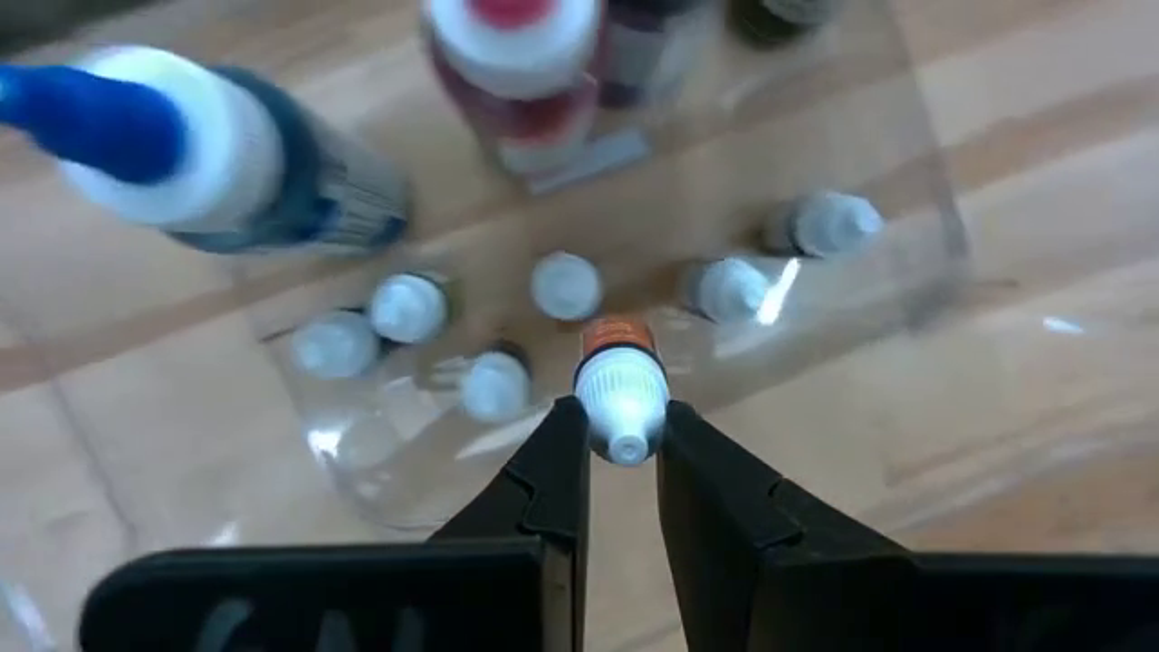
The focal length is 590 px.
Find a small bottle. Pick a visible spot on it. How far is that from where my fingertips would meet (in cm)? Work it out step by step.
Where the fingertips would meet: at (638, 433), depth: about 11.0 cm
Small bottle: at (622, 392), depth: about 10.1 cm
Forward = object depth - fingertip depth = 10.1 - 11.0 = -0.9 cm
Right of the fingertips: about -0.4 cm
Down from the fingertips: about -0.9 cm
Straight-line distance = sqrt(forward^2 + right^2 + down^2) = sqrt((-0.9)^2 + (-0.4)^2 + (-0.9)^2) = 1.3 cm
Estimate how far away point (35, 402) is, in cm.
18.8
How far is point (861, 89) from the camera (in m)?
0.189
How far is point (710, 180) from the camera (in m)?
0.190
